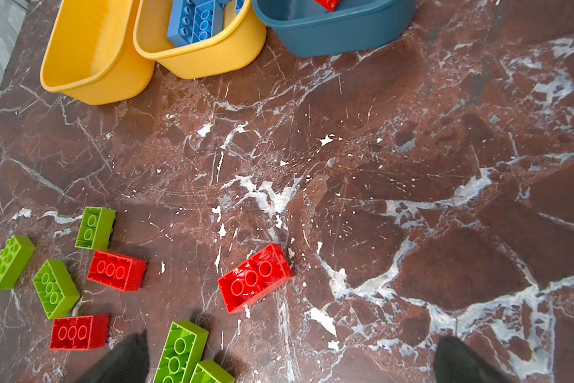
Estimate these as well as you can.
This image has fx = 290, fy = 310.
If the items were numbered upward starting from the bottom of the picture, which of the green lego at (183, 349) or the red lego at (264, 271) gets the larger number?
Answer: The red lego
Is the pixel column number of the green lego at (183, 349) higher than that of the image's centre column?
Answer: No
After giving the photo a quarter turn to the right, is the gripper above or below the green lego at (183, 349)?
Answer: Below
